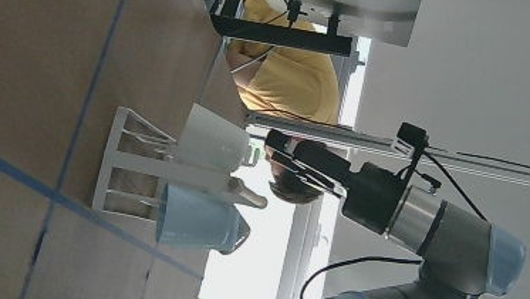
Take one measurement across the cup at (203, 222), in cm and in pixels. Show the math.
True span ≈ 6.7 cm
Endpoints: (198, 247), (210, 195)
Apparent span = √((210 − 198)² + (247 − 195)²) = 53 px
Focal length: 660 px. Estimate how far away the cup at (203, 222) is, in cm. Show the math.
Depth = focal length × true span ÷ apparent span = 660 × 6.7 ÷ 53 = 83.4 cm
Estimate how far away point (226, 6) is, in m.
1.571
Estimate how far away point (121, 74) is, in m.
0.826
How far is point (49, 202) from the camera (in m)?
0.709
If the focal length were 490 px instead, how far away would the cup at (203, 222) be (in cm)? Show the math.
Depth = focal length × true span ÷ apparent span = 490 × 6.7 ÷ 53 = 61.9 cm
